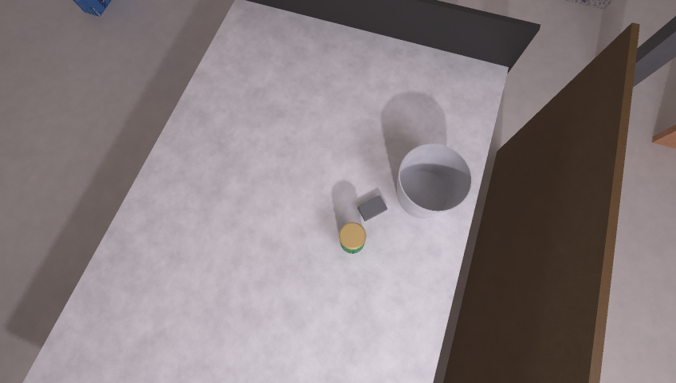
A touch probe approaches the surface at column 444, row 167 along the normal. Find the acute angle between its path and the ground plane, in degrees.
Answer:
7
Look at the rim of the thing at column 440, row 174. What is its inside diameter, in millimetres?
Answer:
186
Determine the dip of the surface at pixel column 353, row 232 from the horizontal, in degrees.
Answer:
0
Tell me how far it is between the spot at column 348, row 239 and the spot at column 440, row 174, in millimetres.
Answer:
368
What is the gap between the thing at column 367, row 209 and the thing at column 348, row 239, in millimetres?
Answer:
34
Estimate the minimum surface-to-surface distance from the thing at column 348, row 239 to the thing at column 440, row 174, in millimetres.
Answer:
135
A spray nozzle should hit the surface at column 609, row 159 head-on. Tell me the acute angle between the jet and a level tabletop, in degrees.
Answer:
0
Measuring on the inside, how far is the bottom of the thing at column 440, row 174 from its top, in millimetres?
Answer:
158
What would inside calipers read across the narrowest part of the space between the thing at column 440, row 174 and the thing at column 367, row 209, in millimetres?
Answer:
41
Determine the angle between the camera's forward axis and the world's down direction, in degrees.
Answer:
17
